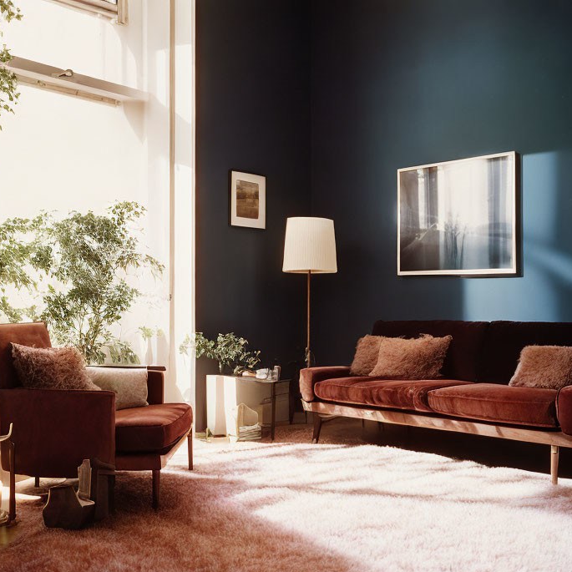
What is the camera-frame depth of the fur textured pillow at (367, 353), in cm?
452.3
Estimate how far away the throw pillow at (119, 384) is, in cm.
336.9
